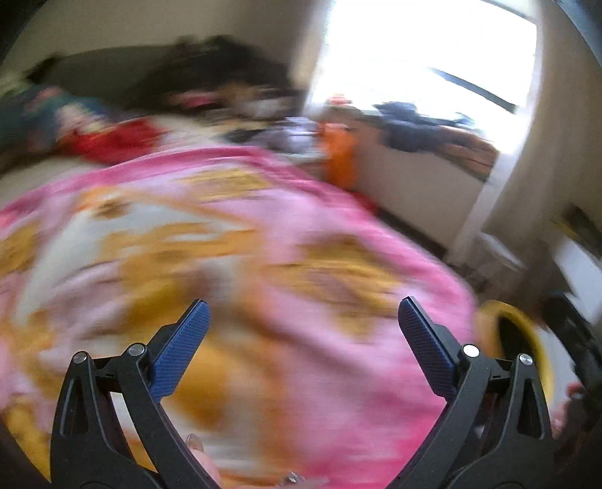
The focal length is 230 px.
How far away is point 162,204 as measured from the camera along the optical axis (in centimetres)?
38.9

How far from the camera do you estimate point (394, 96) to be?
175.0cm

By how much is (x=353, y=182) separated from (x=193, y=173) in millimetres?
1453

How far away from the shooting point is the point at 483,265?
99.3 cm

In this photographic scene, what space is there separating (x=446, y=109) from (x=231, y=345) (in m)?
1.977

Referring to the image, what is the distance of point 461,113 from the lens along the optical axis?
1.164 metres

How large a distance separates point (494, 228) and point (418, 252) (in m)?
1.124

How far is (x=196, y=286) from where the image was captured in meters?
0.252

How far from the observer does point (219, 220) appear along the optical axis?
15.21 inches

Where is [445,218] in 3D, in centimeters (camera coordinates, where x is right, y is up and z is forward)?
(100.2, 14.7, 138.1)

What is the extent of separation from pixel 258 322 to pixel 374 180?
1640mm

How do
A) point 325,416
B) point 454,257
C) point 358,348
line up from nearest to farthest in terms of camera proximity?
point 325,416, point 358,348, point 454,257

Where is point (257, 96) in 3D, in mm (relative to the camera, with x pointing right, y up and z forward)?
(-316, 1030, 1422)

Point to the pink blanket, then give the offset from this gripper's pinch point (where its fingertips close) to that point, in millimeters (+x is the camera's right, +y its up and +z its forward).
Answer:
[263, 244], offset (-52, 28, 196)

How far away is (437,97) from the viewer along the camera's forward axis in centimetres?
162.2

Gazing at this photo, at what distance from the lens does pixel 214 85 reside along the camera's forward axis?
1232 millimetres

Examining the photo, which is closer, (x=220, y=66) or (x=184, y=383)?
(x=184, y=383)

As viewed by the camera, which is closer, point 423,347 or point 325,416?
point 423,347
